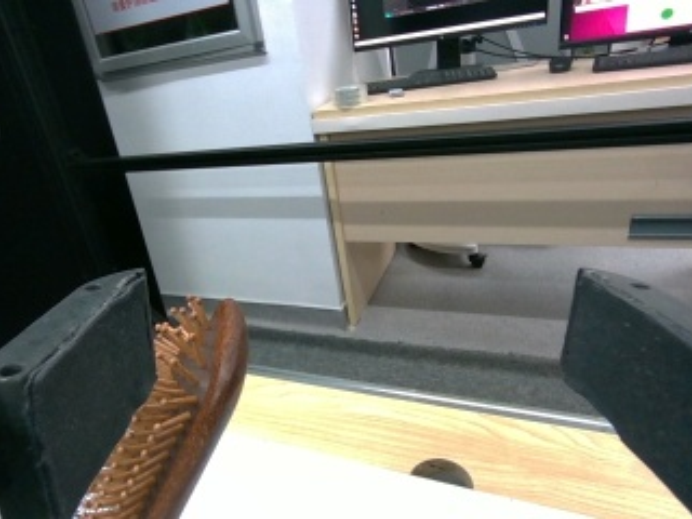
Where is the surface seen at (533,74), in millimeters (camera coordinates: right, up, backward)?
(518, 515, -1335)

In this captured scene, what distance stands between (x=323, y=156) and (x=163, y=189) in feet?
2.71

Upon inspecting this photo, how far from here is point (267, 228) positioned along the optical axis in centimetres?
154.6

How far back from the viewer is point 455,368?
139.7cm

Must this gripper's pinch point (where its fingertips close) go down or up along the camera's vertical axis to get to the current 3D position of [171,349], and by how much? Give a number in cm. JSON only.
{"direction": "down", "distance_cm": 3.1}

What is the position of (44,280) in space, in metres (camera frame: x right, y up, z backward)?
(-0.958, -0.065, -1.427)

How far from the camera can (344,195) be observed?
4.739 feet

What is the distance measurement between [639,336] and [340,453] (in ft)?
1.21

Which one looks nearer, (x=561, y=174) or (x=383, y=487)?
(x=383, y=487)

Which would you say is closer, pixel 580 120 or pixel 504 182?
pixel 580 120

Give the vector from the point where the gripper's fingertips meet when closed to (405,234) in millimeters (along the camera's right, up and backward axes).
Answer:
(177, 83, -1339)

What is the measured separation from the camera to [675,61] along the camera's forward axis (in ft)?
3.75

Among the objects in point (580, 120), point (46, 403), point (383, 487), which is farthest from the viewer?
point (580, 120)

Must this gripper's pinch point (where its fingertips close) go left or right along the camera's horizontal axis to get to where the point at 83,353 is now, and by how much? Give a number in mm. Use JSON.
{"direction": "left", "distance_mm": 42}

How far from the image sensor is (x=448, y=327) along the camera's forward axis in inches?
62.07

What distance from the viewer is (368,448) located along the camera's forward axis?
1.348 feet

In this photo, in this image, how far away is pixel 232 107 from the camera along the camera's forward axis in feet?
4.50

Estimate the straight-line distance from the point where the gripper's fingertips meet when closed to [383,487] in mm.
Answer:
291

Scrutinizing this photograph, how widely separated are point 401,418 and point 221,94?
3.929ft

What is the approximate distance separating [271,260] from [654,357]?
1560 mm

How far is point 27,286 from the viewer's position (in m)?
1.38

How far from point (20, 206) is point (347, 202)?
0.98m

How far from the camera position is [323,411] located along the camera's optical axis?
455 millimetres

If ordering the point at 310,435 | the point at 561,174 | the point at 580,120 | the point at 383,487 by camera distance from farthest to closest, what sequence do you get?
the point at 561,174 → the point at 580,120 → the point at 310,435 → the point at 383,487

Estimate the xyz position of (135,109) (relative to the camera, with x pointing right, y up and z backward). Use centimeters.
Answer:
(-68.6, 49.0, -148.3)

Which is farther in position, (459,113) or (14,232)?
(14,232)

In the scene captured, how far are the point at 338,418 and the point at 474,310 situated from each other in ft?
4.19
